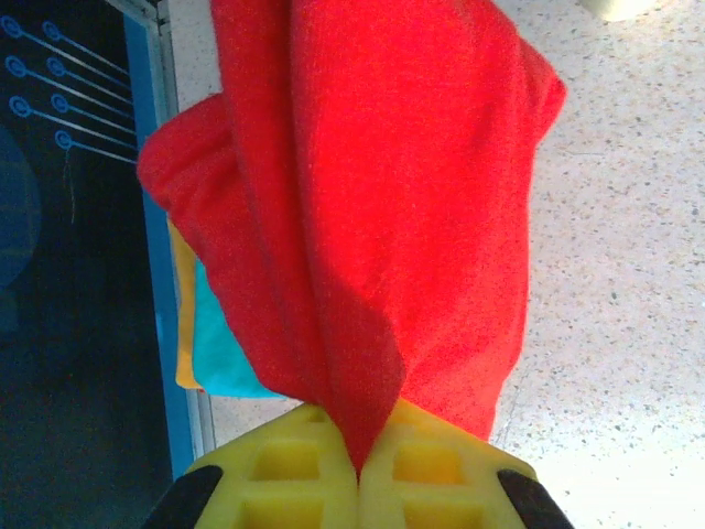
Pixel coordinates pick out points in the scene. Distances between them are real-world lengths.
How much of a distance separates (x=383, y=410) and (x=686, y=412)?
361mm

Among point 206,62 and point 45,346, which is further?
point 206,62

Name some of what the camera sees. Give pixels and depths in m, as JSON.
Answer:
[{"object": "blue edge rail", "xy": [165, 277], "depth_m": 0.486}]

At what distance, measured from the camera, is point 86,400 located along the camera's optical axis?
0.391m

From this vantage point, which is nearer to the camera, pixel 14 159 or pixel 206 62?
pixel 14 159

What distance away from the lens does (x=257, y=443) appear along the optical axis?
0.230 ft

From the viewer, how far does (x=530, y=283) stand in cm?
36.1

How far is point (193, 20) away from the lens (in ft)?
1.566

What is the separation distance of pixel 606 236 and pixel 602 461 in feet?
0.593

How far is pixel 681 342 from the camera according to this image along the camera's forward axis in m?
0.326

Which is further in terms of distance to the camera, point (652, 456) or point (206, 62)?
point (206, 62)

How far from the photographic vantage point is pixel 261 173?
0.089 metres

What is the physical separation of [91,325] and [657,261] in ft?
1.638

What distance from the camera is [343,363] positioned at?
82 mm

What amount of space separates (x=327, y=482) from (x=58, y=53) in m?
0.523

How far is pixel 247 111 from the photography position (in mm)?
88

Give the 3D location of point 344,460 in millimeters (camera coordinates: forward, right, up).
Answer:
(65, -1, -30)

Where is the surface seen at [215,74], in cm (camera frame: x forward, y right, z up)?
(46.6, -15.0, 20.7)
